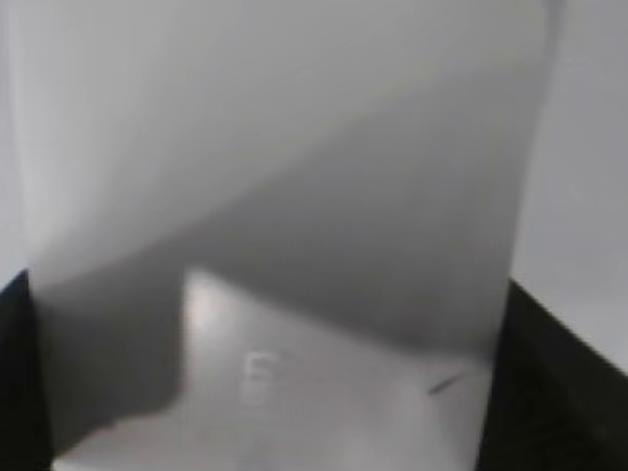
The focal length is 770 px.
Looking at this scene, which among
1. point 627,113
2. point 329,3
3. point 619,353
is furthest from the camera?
point 619,353

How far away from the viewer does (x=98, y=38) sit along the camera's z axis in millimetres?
85

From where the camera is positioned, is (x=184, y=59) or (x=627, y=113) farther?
(x=627, y=113)

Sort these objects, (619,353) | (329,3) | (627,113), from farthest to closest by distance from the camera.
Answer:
(619,353) → (627,113) → (329,3)

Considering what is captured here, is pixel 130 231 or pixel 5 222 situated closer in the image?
pixel 130 231

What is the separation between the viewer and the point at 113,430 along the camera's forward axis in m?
0.112

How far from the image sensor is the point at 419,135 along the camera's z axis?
9.0cm

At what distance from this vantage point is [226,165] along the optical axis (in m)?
0.091

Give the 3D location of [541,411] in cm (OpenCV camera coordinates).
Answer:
(2.4, 1.9, 8.9)

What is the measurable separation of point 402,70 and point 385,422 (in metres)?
0.049

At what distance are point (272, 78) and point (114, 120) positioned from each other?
0.020m

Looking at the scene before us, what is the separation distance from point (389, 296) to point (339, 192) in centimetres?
1.6

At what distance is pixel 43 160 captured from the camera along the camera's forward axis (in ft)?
0.303

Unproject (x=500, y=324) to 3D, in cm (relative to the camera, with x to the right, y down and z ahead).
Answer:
(2.3, 1.1, 10.1)

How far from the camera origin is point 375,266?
0.097m

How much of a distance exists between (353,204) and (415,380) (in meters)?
0.027

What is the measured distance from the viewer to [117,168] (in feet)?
0.301

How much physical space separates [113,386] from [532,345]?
0.180 ft

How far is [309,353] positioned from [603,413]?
36mm

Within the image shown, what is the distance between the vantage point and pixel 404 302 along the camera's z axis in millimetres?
100

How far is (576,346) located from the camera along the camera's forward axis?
9.6 centimetres

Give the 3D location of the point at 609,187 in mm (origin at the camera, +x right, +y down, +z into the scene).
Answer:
(72, -12, 195)

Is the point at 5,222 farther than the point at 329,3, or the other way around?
the point at 5,222
